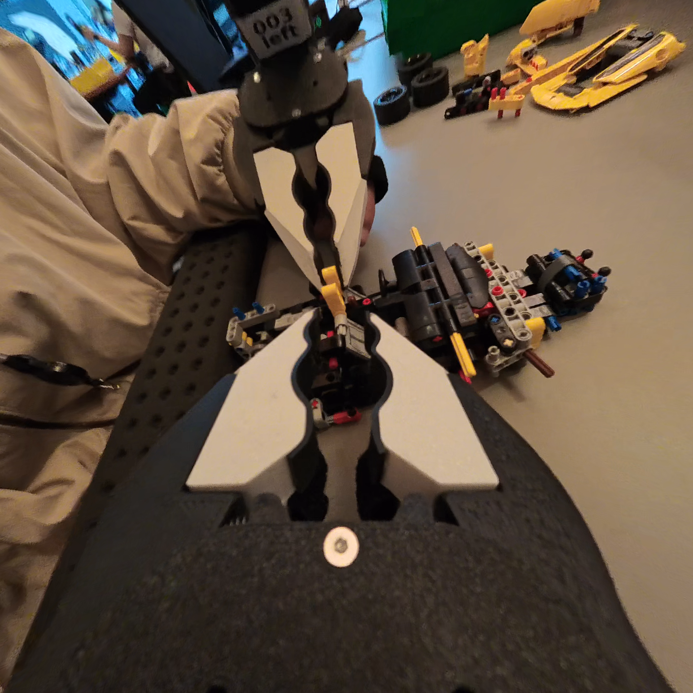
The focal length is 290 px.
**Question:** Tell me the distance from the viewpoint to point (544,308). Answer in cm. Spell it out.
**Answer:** seventeen centimetres

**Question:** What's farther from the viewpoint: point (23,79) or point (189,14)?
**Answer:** point (189,14)

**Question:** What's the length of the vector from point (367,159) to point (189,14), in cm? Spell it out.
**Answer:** one hundred fifty-one centimetres

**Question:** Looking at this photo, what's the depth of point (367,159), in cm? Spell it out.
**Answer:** seventeen centimetres

